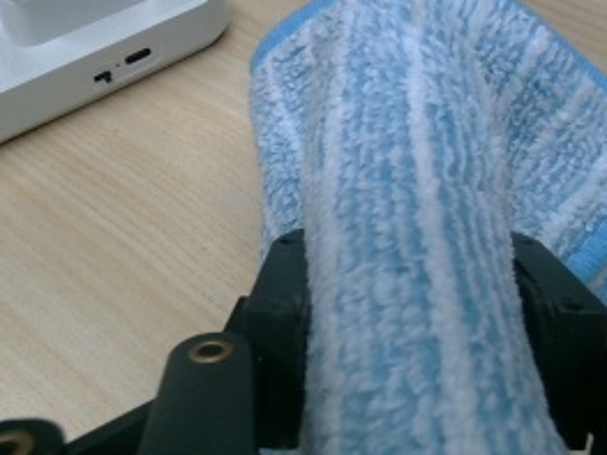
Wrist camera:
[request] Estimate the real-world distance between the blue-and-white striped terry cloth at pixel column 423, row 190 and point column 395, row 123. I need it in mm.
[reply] approx 20 mm
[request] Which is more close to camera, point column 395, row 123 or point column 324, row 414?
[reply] The nearer one is point column 324, row 414.
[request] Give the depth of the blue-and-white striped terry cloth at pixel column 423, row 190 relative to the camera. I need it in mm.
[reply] It's about 79 mm away.
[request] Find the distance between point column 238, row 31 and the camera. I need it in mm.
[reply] The camera is 187 mm from point column 238, row 31.
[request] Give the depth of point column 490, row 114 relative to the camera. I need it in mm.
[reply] Around 85 mm.
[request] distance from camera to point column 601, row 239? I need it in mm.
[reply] It's roughly 93 mm from the lens.
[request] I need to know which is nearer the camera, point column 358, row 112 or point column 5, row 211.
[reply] The closer one is point column 358, row 112.
